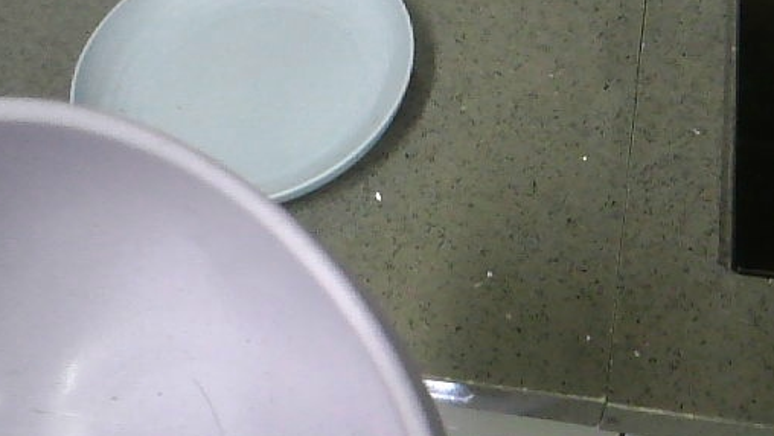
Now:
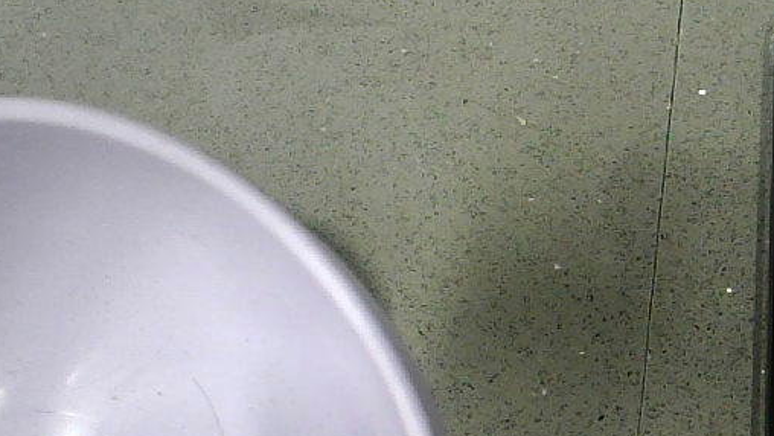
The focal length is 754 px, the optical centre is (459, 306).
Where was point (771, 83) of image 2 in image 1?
out of view
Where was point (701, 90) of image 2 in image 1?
out of view
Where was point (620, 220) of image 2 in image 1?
out of view
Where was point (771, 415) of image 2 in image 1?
[740, 71]
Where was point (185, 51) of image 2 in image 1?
out of view
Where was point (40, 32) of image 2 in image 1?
out of view
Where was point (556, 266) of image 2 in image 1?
out of view
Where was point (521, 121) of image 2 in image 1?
out of view
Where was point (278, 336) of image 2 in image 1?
moved
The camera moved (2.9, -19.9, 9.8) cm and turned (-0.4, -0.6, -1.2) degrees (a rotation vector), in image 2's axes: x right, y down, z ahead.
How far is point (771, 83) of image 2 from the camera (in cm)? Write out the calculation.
In image 1: out of view, so can't triangulate
Depth by eye ≈ 47.8 cm
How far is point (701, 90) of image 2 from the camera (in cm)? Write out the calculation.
In image 1: out of view, so can't triangulate
Depth by eye ≈ 48.1 cm
